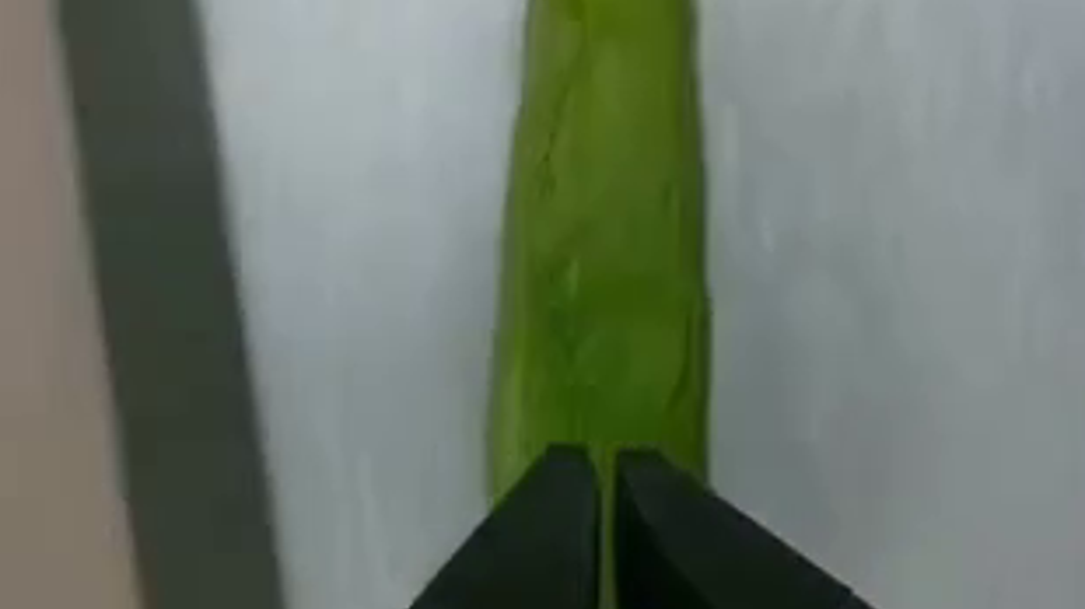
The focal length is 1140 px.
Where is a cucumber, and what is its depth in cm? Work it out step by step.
Position in the image: (607, 299)
Edge pixels: (491, 412), (704, 419)
Span in pixels = sqrt((704 - 491)**2 + (419 - 412)**2) = 213 px
Physical span ~ 3.3 cm
Distance from the camera = focal length * physical span / span in pixels = 1140 * 3.3 / 213 = 17.7 cm
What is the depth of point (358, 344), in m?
0.20
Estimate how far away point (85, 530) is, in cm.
20.3
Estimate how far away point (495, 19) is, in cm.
20.3
